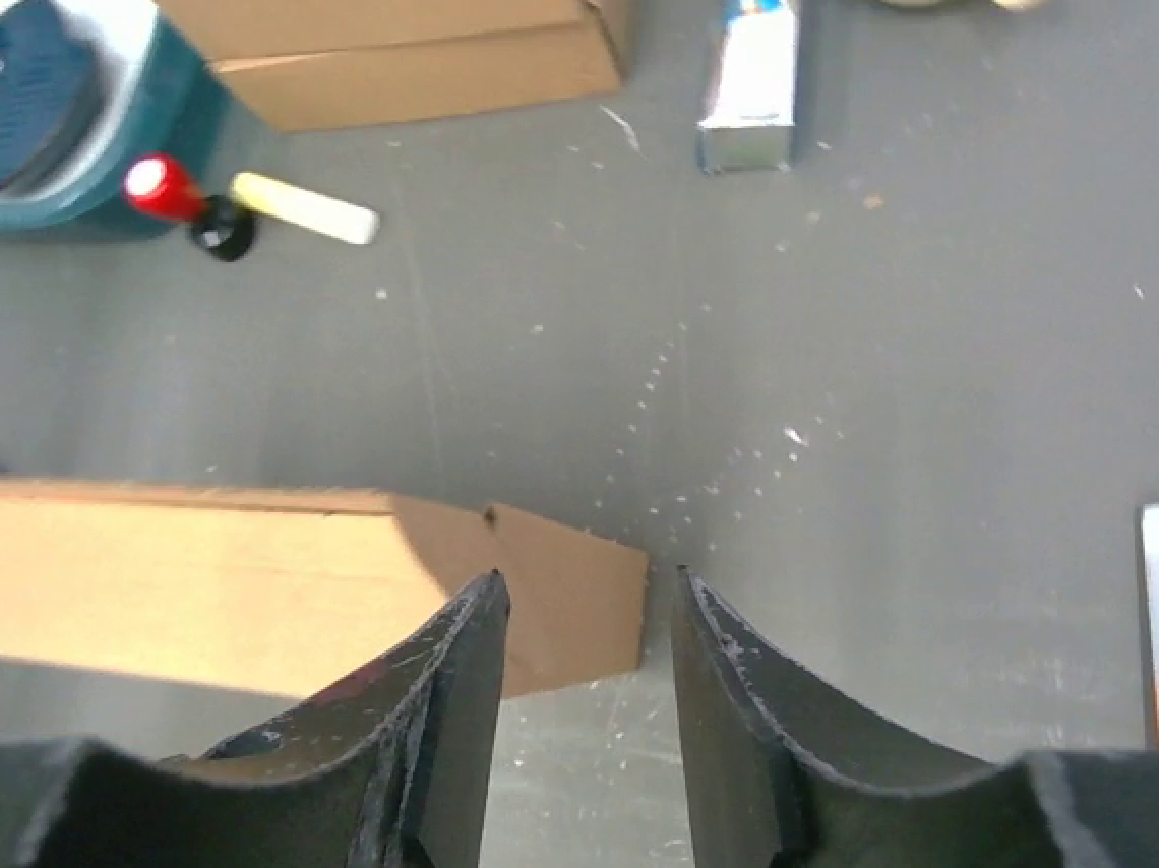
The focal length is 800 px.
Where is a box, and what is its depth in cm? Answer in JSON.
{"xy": [344, 53], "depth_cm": 47.1}
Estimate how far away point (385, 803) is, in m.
0.07
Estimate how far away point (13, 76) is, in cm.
57.1
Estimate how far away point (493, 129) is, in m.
0.50
